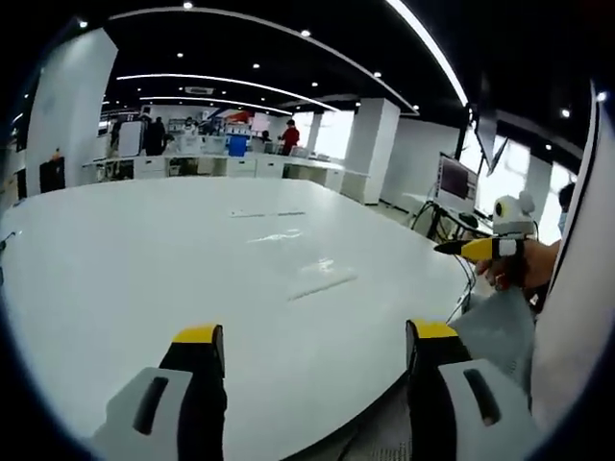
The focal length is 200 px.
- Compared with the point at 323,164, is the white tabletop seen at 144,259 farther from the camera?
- no
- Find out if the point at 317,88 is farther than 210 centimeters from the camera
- yes
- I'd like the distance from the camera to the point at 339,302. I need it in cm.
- about 34.4 centimeters
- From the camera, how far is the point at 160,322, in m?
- about 0.203 meters
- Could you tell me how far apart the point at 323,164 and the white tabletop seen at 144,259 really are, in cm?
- about 342.4 centimeters
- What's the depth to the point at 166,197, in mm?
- about 618 millimeters
